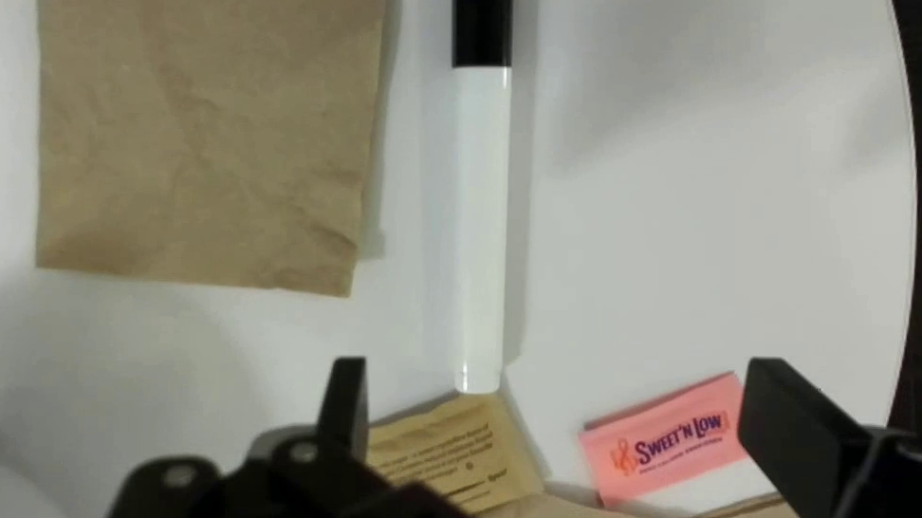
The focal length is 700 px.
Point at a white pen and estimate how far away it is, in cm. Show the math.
Position in the image: (489, 114)
Edge pixels: (455, 176), (507, 177)
Span in the image = √((507 - 455)² + (177 - 176)²) = 52 px
Actual span ≈ 1.7 cm
Distance = focal length × actual span / span in the image = 700 × 1.7 / 52 = 22.9 cm
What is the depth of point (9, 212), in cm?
22.8
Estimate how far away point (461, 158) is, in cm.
22.9
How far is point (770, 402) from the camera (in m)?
0.147
